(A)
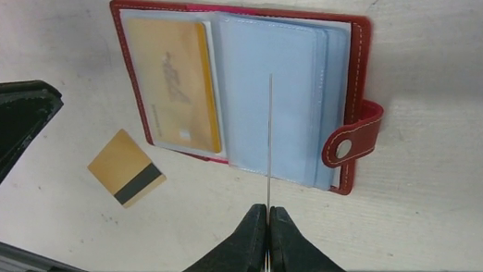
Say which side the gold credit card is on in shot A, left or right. Left
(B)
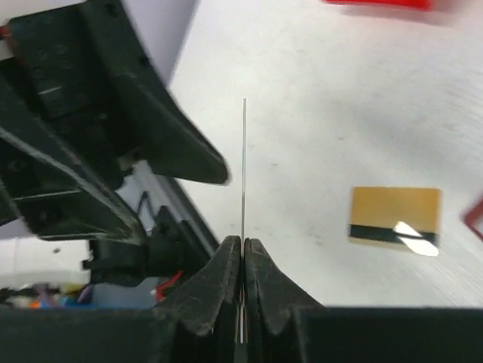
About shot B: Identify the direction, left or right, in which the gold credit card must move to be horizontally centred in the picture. Left
